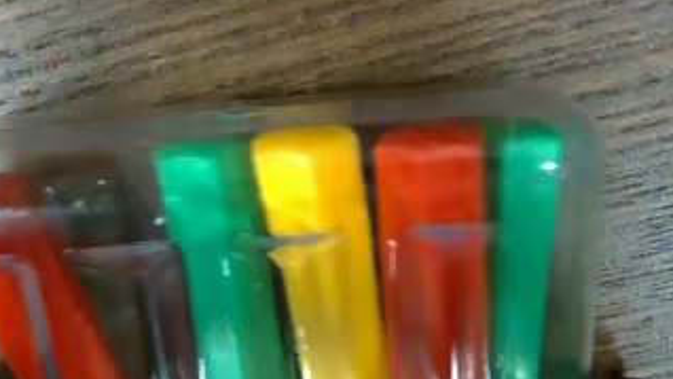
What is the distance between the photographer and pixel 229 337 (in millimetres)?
76

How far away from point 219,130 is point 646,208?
0.055 metres

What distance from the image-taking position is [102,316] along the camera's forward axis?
7.6 centimetres

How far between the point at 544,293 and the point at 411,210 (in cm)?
2.0

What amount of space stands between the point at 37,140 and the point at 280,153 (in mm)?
33

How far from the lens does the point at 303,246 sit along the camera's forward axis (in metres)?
0.073

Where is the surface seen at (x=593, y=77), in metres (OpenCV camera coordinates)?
(0.031, -0.014, 0.083)

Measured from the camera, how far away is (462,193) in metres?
0.073

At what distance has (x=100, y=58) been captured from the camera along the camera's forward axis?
8.1 cm

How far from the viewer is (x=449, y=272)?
0.075 metres

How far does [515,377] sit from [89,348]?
0.049 metres

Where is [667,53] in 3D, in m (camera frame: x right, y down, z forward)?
(0.040, -0.016, 0.083)

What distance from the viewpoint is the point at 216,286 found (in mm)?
74

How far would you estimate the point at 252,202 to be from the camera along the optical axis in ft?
0.234

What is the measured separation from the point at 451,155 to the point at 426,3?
0.020m

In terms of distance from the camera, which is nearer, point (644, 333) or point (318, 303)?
point (318, 303)

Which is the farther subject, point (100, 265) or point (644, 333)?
point (644, 333)

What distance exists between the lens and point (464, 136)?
72 mm

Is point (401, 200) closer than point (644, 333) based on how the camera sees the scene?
Yes

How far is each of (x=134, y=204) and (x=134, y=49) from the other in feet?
0.065

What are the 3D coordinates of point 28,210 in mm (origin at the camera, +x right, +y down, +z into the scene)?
(-33, 2, 73)
